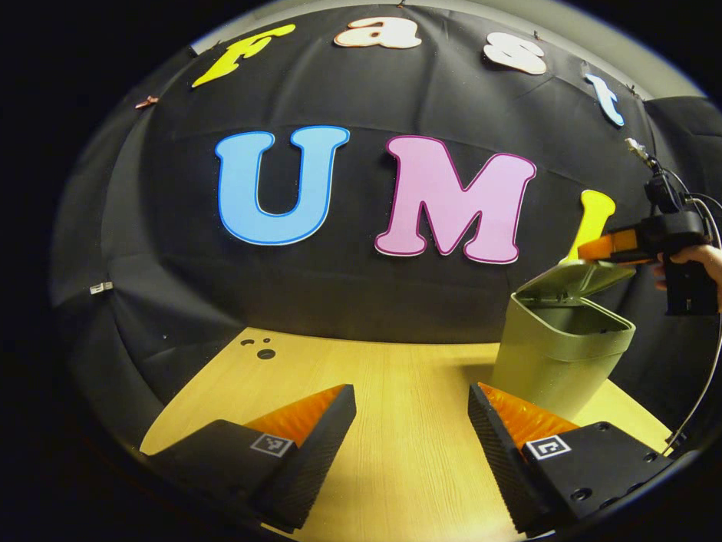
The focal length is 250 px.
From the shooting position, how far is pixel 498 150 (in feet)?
1.423

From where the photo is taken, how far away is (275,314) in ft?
2.139

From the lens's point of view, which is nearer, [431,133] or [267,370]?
[431,133]

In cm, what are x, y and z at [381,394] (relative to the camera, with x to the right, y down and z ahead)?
(3.3, 30.4, 47.0)

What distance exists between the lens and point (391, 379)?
1.710 feet

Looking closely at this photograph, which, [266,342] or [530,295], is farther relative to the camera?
[266,342]

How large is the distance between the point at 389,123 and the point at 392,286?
0.428 m

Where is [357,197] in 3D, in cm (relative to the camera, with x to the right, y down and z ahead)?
(-1.3, -17.3, 49.4)

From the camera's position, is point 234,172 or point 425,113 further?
point 234,172

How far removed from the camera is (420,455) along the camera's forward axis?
29.7 centimetres

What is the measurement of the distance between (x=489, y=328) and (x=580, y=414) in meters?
0.397

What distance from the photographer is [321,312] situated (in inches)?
24.98

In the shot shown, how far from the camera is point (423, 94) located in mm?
407

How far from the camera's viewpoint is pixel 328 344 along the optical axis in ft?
2.209

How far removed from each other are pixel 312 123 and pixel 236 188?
0.231 metres

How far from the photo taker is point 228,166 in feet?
1.538

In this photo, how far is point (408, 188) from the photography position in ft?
1.573

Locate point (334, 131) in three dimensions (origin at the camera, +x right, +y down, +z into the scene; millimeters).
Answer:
(-73, -332, 443)

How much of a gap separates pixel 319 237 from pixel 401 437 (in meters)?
0.488

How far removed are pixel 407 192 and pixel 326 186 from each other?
17.1 cm

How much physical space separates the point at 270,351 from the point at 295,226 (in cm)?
38.4
